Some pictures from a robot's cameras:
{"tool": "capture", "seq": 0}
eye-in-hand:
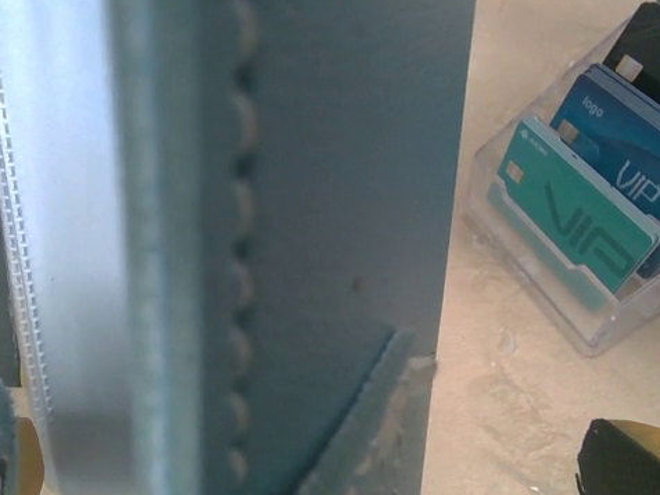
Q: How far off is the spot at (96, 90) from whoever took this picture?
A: 76 millimetres
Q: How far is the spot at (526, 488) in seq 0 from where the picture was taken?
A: 254 millimetres
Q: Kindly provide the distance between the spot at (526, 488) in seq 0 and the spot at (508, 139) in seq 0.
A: 179 millimetres
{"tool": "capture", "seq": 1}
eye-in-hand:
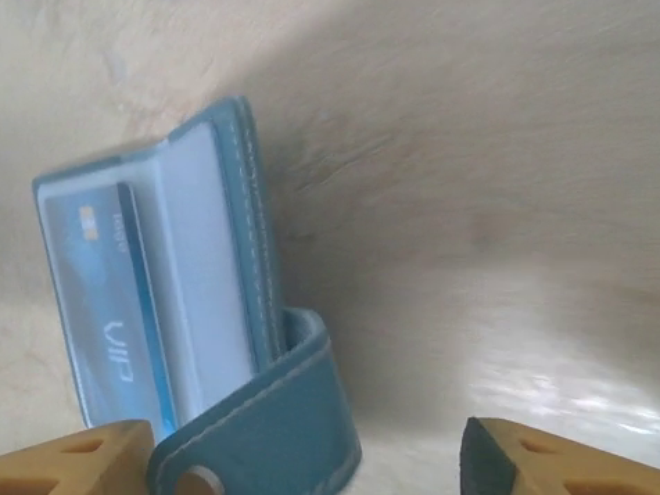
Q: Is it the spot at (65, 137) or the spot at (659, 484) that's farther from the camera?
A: the spot at (65, 137)
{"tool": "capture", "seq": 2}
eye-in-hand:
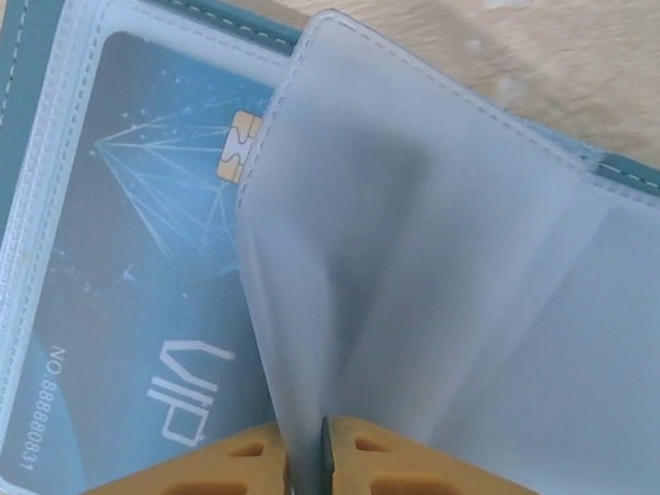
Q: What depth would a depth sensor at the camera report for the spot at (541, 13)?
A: 90 millimetres
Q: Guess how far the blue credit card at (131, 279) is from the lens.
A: 93 millimetres
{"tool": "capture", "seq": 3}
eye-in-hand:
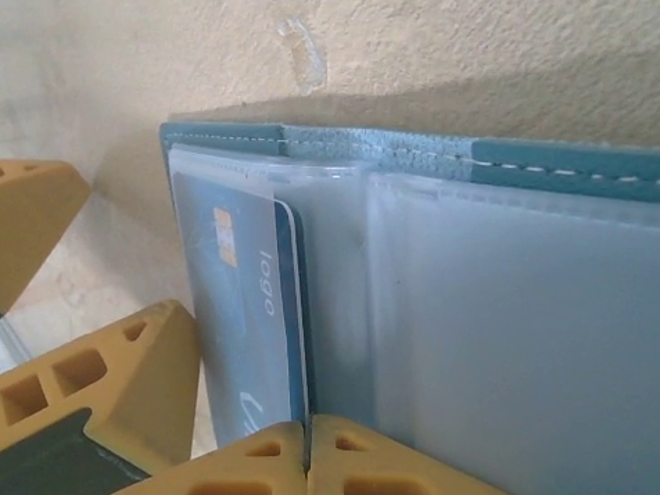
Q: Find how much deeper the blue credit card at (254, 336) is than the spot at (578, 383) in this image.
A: 43 millimetres
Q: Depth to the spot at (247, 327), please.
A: 108 millimetres
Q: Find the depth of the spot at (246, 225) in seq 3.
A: 98 millimetres
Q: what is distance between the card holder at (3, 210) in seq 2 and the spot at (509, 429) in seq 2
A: 96 millimetres
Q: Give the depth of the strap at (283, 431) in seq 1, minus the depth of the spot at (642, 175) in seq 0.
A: -151 millimetres
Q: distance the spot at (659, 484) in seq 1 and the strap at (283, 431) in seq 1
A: 55 millimetres
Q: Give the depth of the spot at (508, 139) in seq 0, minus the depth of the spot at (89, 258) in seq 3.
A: 71 millimetres
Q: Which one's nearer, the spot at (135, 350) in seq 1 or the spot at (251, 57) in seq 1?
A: the spot at (251, 57) in seq 1
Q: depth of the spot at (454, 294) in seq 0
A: 305 millimetres
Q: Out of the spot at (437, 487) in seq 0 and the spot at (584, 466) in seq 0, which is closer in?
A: the spot at (584, 466) in seq 0
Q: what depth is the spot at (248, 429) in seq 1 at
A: 90 millimetres
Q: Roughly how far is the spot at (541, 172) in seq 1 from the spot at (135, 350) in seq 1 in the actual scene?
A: 131 millimetres
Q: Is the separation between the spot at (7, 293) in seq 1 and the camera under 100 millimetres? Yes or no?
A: no
